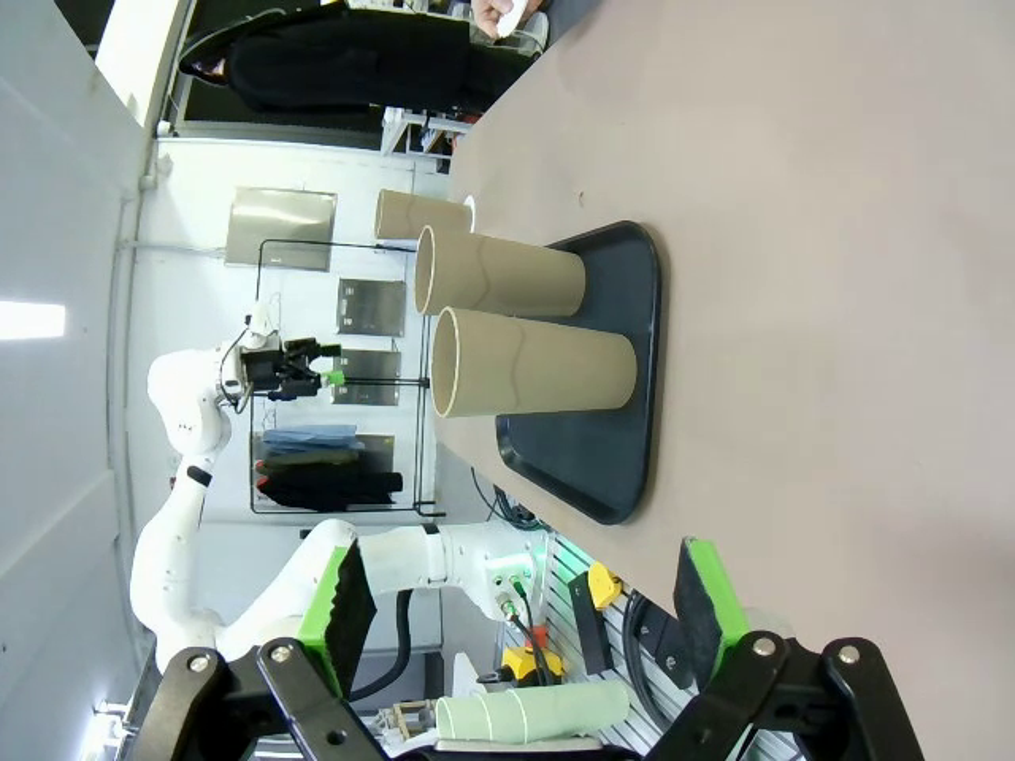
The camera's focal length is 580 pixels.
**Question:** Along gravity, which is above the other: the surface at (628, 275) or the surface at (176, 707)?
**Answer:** The surface at (176, 707)

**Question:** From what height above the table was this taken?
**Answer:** Approx. 27.3 cm

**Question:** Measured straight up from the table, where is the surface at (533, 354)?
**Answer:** Approx. 10.0 cm

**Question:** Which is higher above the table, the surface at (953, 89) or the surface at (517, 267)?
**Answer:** The surface at (517, 267)

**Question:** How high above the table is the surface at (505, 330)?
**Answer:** Approx. 12.2 cm

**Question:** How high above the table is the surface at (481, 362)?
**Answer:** Approx. 14.2 cm

